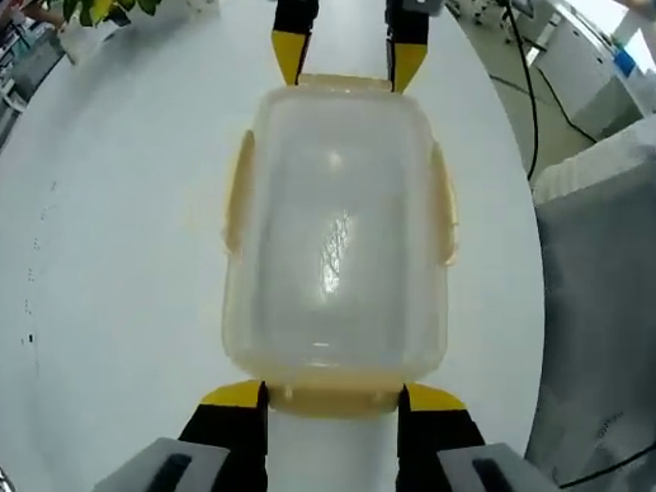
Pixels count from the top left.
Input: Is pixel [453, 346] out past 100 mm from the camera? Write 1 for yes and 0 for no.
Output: 1
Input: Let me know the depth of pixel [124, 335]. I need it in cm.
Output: 17.9 cm
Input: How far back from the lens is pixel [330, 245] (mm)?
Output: 172 mm
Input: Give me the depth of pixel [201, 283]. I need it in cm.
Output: 19.5 cm
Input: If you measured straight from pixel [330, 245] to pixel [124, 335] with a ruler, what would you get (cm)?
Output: 19.9 cm
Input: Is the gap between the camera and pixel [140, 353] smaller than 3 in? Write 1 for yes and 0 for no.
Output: 0
